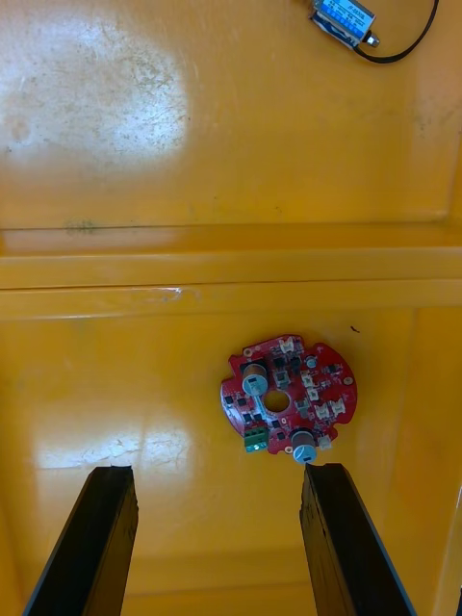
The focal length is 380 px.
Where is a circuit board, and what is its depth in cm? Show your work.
Pixel: (289, 395)
Edges: (222, 382), (354, 412)
Size in pixels = sqrt((354 - 222)^2 + (412 - 382)^2) = 135 px
Real size: about 9.3 cm
Depth = focal length * real size / size in pixels = 380 * 9.3 / 135 = 26.2 cm
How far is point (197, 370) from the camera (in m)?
0.258
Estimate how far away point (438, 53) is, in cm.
21.0
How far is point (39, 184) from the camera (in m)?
0.219
